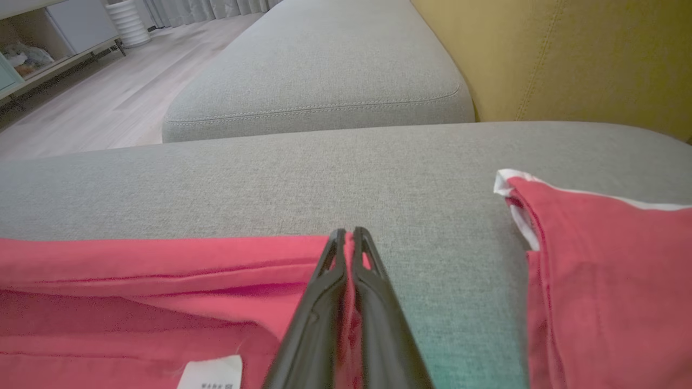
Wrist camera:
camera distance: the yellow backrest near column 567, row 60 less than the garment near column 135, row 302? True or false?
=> false
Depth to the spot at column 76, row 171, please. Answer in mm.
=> 276mm
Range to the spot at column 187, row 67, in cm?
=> 178.9cm
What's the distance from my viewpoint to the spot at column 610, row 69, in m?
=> 0.301m
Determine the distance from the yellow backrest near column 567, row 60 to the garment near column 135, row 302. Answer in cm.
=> 47.2cm
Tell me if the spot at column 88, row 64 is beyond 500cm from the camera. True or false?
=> false
